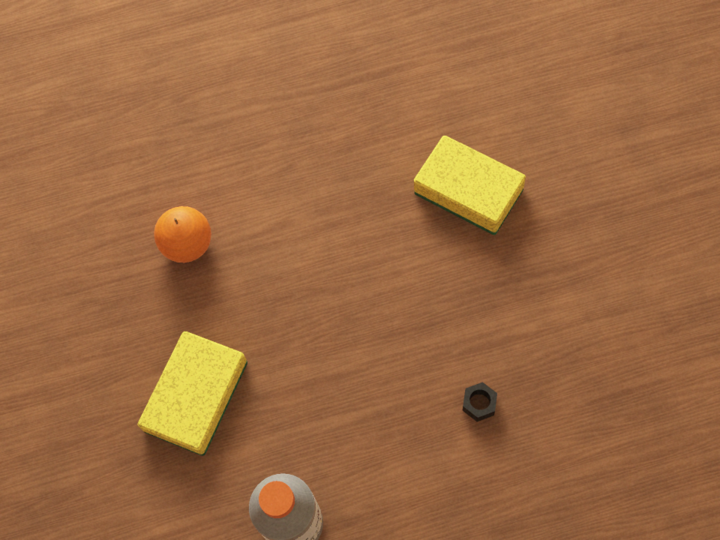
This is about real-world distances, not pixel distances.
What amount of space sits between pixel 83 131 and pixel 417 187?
396 mm

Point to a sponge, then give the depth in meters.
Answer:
(193, 393), 1.047 meters

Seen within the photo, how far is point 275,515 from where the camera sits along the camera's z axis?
0.896 meters

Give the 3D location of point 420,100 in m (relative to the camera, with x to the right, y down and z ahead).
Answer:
(0.069, -0.195, 1.199)

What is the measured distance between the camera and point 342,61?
1.225 metres

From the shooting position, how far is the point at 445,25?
1.237 meters

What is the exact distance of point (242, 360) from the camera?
41.85 inches

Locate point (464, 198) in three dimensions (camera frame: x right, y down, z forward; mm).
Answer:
(111, -76, 1110)

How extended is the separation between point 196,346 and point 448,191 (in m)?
0.311

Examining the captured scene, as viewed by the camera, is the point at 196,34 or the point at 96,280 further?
the point at 196,34

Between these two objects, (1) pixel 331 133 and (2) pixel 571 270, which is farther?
(1) pixel 331 133

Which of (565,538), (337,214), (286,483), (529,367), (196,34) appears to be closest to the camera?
(286,483)

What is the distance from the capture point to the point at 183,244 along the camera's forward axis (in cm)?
109.1

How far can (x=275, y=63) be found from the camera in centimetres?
123.0

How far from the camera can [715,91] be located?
1181 mm

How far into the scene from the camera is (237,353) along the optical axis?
3.482 ft

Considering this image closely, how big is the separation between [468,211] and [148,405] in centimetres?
38.7

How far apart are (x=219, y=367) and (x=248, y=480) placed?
0.117 metres
